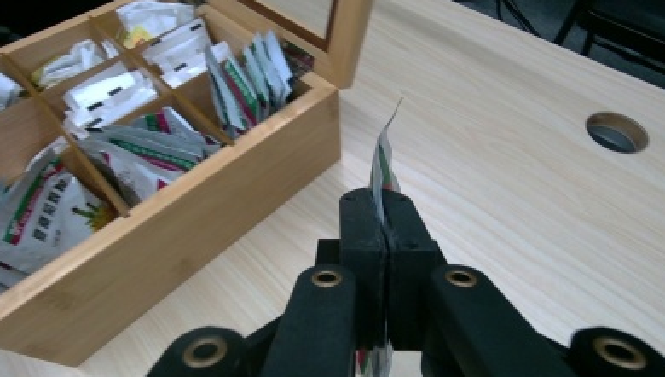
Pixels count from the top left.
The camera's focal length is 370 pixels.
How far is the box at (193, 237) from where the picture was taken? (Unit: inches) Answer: It's roughly 9.2 inches from the lens.
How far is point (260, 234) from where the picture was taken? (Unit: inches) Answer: It's roughly 10.7 inches from the lens.
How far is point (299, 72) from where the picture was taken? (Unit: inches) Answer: It's roughly 10.3 inches from the lens.
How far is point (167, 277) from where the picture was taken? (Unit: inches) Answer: It's roughly 9.4 inches from the lens.
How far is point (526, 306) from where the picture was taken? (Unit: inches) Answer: It's roughly 9.2 inches from the lens.
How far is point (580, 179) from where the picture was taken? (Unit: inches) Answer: It's roughly 11.4 inches from the lens.
